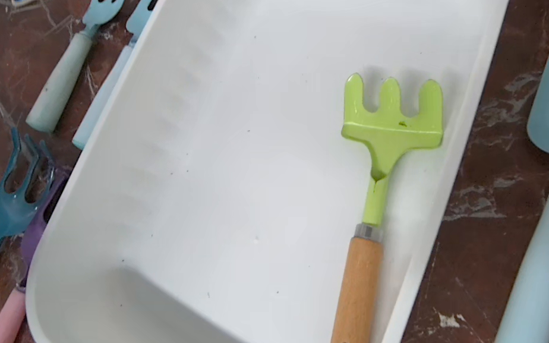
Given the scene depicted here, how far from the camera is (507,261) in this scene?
0.797ft

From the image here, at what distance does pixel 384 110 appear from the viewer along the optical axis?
280mm

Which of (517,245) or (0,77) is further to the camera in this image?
(0,77)

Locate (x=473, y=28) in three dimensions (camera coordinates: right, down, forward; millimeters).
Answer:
(144, -96, 271)

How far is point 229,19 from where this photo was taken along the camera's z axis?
36.6cm

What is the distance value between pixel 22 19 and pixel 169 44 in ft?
0.99

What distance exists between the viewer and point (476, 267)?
250 millimetres

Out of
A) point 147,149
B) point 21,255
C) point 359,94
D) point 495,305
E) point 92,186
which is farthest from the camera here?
point 21,255

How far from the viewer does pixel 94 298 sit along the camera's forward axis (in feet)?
1.08

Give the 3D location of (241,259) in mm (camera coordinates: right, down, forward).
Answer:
(-23, 62, 314)

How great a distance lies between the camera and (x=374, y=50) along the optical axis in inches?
12.24

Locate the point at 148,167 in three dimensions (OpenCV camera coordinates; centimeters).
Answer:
(-10.4, -0.4, 35.1)

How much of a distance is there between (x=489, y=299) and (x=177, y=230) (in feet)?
0.78

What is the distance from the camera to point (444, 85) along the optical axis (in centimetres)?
27.8

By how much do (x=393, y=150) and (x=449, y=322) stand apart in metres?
0.11

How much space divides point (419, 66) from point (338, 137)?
0.08m

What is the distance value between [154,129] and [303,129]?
12.6 cm

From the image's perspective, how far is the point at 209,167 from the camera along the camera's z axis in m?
0.35

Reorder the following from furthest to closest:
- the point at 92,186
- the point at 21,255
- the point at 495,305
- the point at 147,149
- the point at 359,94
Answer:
the point at 21,255, the point at 147,149, the point at 92,186, the point at 359,94, the point at 495,305

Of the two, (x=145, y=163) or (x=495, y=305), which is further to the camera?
(x=145, y=163)

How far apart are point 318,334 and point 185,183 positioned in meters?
0.16

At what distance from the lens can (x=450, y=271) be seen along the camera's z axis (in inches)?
10.06

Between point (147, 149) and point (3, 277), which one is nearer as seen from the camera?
point (147, 149)
